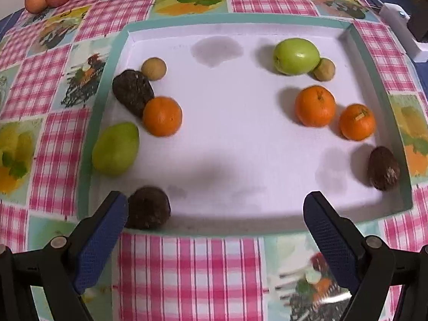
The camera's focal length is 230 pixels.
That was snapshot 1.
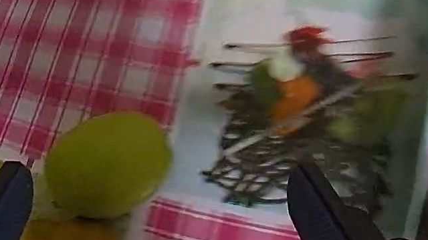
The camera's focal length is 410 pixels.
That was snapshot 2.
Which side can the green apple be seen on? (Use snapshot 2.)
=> Left.
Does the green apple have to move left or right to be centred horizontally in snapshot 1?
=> Left.
